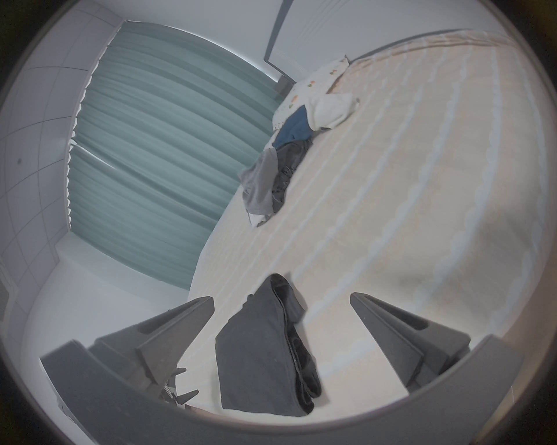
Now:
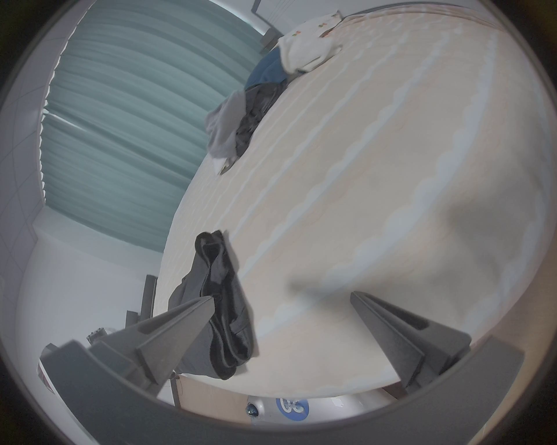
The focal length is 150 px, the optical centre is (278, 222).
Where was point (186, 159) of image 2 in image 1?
[212, 201]
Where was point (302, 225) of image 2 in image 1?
[353, 290]
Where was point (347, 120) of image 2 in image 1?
[381, 195]
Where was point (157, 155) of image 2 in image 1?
[185, 197]
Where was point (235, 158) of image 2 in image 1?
[272, 213]
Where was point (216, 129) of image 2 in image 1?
[254, 188]
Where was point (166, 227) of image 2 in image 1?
[192, 265]
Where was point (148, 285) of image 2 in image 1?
hidden
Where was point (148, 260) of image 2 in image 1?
[171, 295]
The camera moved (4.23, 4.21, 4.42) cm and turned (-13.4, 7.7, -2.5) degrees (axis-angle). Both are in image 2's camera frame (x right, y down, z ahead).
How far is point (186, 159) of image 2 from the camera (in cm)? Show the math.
Match in image 1: (212, 201)
Lens distortion: too large to triangulate
Estimated depth ≈ 142.0 cm
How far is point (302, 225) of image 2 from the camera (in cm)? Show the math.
Match in image 1: (353, 290)
Lens distortion: too large to triangulate
Estimated depth ≈ 14.2 cm
